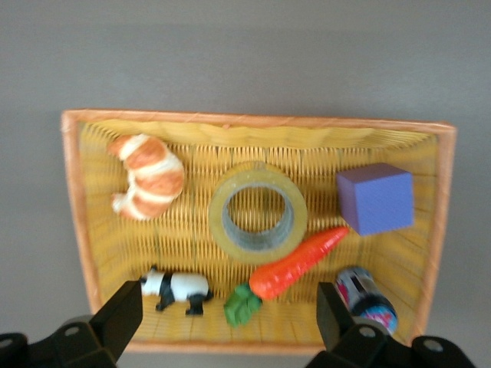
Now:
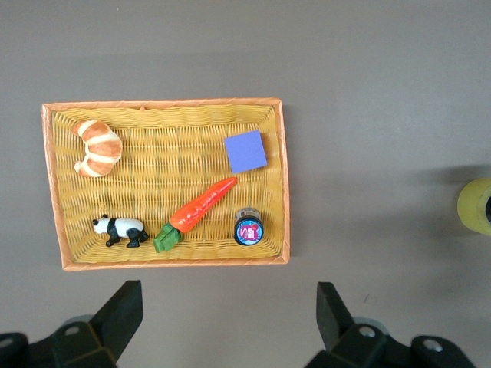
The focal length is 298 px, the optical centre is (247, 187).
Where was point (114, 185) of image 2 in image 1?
[168, 226]
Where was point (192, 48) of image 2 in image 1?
[301, 21]
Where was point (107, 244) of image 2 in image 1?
[158, 308]
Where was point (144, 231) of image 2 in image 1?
[209, 291]
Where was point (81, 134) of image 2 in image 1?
[125, 158]
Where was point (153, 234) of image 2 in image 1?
[217, 291]
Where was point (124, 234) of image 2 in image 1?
[183, 299]
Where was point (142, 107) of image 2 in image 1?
[226, 124]
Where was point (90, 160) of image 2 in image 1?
[137, 198]
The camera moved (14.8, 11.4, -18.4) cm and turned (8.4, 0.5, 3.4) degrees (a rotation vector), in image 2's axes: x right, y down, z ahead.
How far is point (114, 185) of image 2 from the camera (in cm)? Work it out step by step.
Match in image 1: (168, 226)
Lens distortion: small
Without the rotation = (168, 226) rotated by (-8.4, -0.5, -3.4) degrees = (166, 277)
Disparity in y = 277 - 185 = 92 px
Pixels from centre = 277 - 187 = 90 px
Depth = (focal length · move down - pixels from centre · move ahead) / disparity = (298 · 11.4 - 90 · (-18.4)) / 92 = (3397.2 - (-1656)) / 92 = 5053.2 / 92 = 54.9 cm
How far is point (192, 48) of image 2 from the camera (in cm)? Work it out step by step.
Match in image 1: (301, 21)
Lens distortion: small
Without the rotation = (301, 21) rotated by (-8.4, -0.5, -3.4) degrees = (287, 72)
Disparity in x = 287 - 192 = 95 px
Pixels from centre = 287 - 247 = 40 px
Depth = (focal length · move right - pixels from centre · move ahead) / disparity = (298 · 14.8 - 40 · (-18.4)) / 95 = (4410.4 - (-736)) / 95 = 5146.4 / 95 = 54.2 cm
